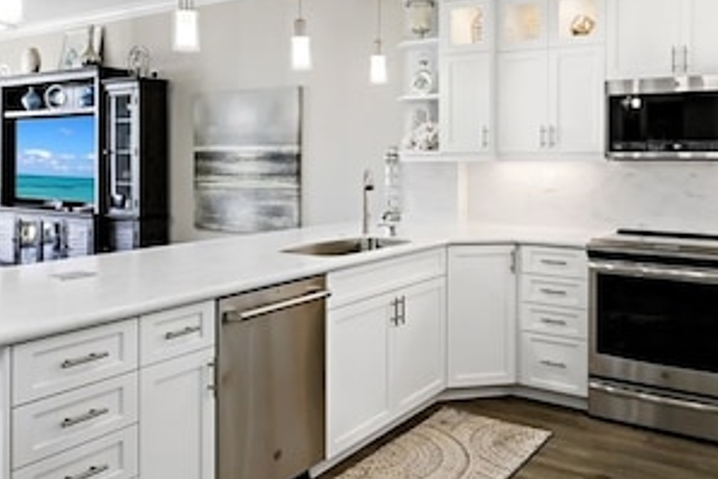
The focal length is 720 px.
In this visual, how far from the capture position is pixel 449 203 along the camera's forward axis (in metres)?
4.71

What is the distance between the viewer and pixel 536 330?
4103 mm

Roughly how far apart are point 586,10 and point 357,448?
110 inches

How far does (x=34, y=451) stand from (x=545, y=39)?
3.45 metres

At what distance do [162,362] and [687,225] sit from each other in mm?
3082

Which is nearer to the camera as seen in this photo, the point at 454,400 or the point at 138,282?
the point at 138,282

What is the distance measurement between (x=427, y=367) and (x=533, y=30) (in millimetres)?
2131

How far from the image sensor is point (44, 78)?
684 centimetres

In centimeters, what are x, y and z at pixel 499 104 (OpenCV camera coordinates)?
(89, -85, 441)

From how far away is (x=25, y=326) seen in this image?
1.95 m

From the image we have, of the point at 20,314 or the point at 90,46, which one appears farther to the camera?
the point at 90,46

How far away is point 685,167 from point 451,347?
1.70 m

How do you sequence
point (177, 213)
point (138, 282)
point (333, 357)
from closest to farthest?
point (138, 282) → point (333, 357) → point (177, 213)

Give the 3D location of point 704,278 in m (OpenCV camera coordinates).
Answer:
(1.68, 0.18, 3.48)

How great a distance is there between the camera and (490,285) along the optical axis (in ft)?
13.6

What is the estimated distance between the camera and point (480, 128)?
4.41m

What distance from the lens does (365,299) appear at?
3.38 meters

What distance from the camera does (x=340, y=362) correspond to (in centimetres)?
324

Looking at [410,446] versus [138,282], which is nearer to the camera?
[138,282]

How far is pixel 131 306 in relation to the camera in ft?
7.28

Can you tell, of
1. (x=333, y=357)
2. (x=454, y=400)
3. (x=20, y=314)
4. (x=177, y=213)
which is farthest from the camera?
(x=177, y=213)

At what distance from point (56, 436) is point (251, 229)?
3872 mm

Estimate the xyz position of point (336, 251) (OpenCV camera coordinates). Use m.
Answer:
(-0.12, 0.05, 3.84)
